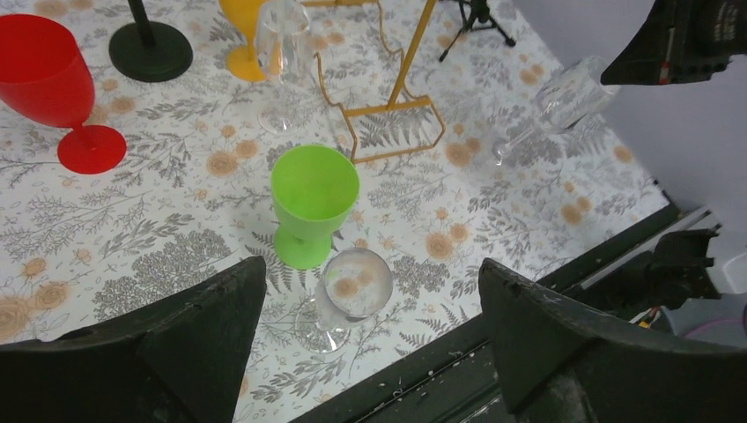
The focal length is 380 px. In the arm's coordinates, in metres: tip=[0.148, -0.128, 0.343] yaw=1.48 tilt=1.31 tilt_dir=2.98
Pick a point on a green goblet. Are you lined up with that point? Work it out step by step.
Green goblet: at (314, 182)
Where the gripper would land if it went straight down: (303, 346)
Error right in the picture ≈ -0.009 m (measured parallel to the ground, though from here the point appears right of the landing spot)
Error up in the picture ≈ 0.160 m
Picture right, in the arm's axes = (cos(yaw), sin(yaw)) = (cos(1.48), sin(1.48)) = (0.091, 0.996)
Picture up, in the arm's axes = (-sin(yaw), cos(yaw)) = (-0.996, 0.091)
Move = error right × picture right + error up × picture up = -0.009 × (0.091, 0.996) + 0.160 × (-0.996, 0.091) = (-0.160, 0.006) m
Goal = tip + move = (0.148, -0.128) + (-0.160, 0.006) = (-0.012, -0.122) m
Length of the move = √((-0.160)² + 0.006²) = 0.160 m
Lined up (within 0.02 m)? 0.160 ≥ 0.02, so no
